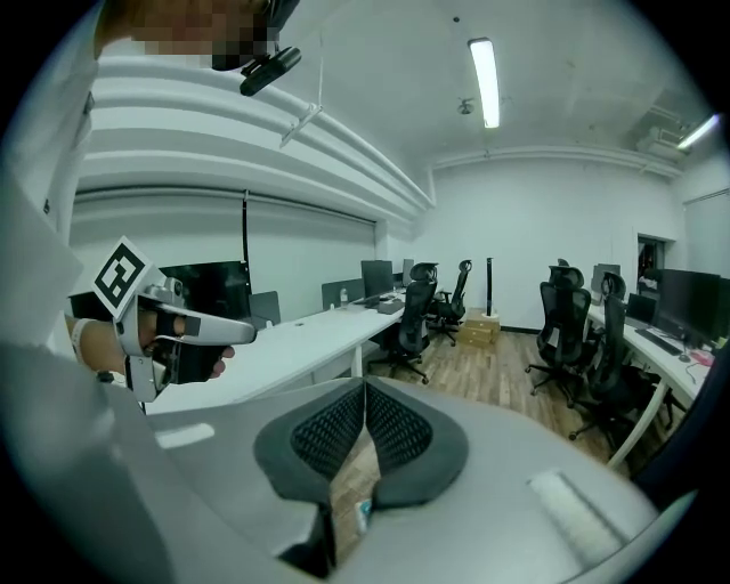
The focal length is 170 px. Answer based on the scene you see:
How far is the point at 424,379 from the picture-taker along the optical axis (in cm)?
152.3

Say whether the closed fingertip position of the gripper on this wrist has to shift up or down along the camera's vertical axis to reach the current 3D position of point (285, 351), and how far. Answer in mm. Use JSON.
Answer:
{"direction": "down", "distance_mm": 241}

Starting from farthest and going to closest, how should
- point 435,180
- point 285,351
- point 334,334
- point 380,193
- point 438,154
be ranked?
point 435,180 → point 438,154 → point 380,193 → point 334,334 → point 285,351

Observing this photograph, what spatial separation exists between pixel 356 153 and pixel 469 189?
77.35 inches

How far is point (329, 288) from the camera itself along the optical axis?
149.1cm

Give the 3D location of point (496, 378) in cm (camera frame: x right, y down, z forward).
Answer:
(135.7, 88.2, 140.8)

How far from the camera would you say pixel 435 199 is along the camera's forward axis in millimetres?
2391

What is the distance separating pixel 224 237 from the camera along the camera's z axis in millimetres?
1004

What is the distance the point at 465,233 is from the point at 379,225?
146.3 centimetres

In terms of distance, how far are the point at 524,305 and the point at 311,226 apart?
320.1 centimetres

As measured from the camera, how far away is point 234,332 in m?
0.151

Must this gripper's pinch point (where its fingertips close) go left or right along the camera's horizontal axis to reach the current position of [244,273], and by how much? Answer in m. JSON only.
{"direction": "left", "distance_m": 0.645}

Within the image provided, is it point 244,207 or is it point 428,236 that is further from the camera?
point 428,236

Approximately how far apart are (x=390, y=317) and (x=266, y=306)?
0.900m

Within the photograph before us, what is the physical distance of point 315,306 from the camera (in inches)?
66.54

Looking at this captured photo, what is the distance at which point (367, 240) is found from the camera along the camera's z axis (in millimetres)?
2330

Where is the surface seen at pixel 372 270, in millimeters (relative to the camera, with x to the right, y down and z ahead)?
(63, -186, 1460)

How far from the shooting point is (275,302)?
3.624 feet

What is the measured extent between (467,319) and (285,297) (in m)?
2.313

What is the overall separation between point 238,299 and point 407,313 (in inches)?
47.03

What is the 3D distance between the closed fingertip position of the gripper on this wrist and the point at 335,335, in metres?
0.921

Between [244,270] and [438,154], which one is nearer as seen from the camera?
[244,270]

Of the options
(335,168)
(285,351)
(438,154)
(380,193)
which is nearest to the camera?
(285,351)

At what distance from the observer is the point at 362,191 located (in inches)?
69.23

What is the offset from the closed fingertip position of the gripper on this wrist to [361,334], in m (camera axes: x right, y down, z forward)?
(-0.017, 0.198, 0.897)

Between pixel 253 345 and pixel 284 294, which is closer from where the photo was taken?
pixel 253 345

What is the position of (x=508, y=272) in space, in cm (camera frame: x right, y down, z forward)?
(223.6, -32.1, 222.4)
